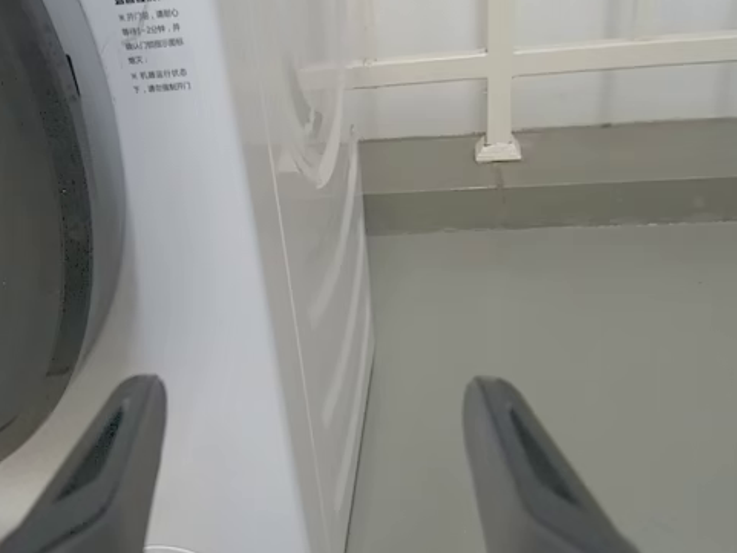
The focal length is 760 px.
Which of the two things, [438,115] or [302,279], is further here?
[438,115]

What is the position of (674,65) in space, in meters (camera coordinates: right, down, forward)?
(0.484, -0.334, 1.282)

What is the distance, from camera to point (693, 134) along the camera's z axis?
4.489ft

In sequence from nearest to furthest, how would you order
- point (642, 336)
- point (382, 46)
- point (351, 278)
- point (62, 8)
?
point (62, 8) → point (351, 278) → point (642, 336) → point (382, 46)

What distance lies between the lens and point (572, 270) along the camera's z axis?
1.142m

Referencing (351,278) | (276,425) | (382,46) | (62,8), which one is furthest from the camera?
(382,46)

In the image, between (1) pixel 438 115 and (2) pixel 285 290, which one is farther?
(1) pixel 438 115

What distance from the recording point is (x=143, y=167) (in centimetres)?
38.3

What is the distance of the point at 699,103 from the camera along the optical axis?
140.0 centimetres

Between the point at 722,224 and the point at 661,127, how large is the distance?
273 millimetres

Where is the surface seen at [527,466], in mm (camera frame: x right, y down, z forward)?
(19, 23, 90)

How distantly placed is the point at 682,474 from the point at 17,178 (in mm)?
671

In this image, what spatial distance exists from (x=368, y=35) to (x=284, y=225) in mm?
936

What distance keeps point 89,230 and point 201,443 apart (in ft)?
0.586

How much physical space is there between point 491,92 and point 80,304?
3.442 feet

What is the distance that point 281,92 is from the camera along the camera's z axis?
462mm

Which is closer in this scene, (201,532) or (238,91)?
(238,91)

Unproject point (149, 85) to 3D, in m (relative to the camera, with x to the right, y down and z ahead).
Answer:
(-0.107, -0.092, 0.363)

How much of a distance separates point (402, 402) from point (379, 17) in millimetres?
723

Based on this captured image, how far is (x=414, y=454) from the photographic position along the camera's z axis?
807 mm

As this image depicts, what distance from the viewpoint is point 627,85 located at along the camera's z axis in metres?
1.399

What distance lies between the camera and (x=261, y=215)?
40.9 centimetres

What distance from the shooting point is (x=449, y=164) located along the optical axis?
53.50 inches
